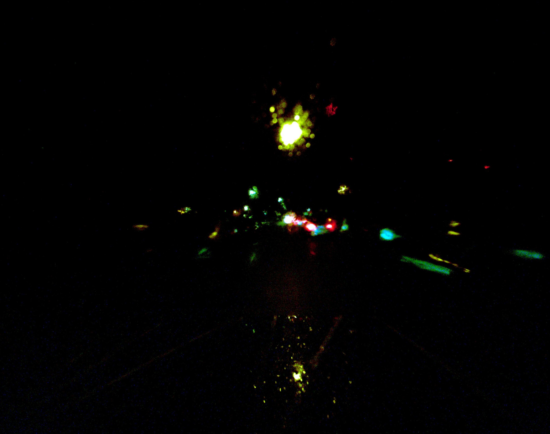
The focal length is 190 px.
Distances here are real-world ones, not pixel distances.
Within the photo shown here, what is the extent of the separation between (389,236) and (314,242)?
3794mm

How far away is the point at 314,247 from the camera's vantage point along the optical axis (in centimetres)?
961

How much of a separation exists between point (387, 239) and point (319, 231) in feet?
13.4

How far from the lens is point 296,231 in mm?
19515

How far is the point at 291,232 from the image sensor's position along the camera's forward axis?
18794 mm

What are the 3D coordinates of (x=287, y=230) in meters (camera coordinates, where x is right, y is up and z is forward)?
(1.26, -1.23, 21.76)

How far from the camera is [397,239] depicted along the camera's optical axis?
9.72m

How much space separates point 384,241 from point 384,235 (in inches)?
21.4

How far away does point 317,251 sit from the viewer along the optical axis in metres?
8.71

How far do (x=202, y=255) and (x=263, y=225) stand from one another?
2470 centimetres

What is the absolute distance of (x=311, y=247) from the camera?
9639 mm

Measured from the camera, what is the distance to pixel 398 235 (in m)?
9.68

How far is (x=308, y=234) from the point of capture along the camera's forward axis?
15976 millimetres

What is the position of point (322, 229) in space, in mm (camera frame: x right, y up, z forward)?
(3111, -683, 12885)

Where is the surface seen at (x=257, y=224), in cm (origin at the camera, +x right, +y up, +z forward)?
(-180, -48, 1860)

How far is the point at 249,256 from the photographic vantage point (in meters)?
8.29
